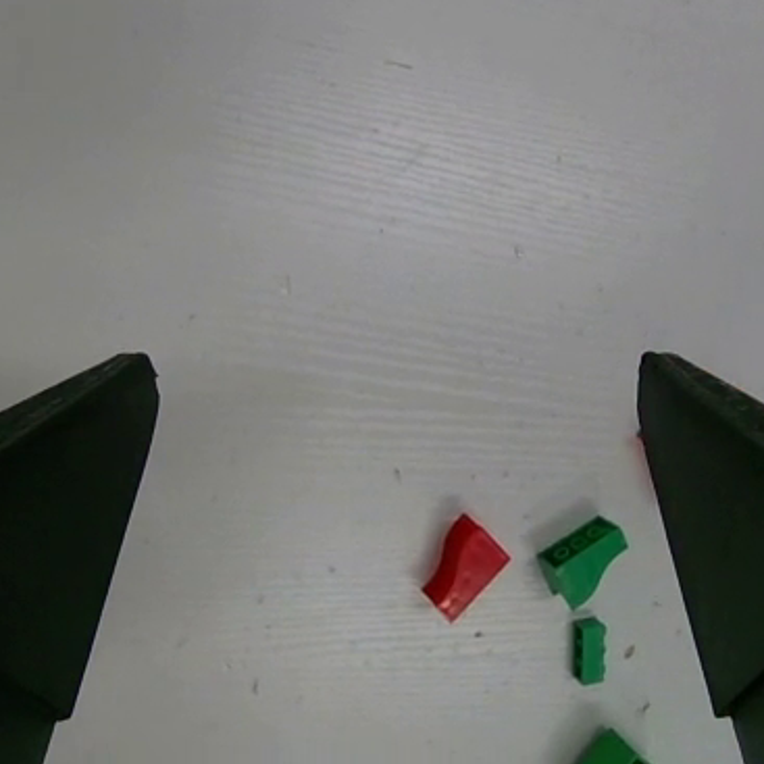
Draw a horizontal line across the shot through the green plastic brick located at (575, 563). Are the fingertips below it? no
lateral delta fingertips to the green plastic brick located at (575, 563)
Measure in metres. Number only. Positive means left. -0.064
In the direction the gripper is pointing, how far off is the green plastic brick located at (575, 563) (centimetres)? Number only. 3.0
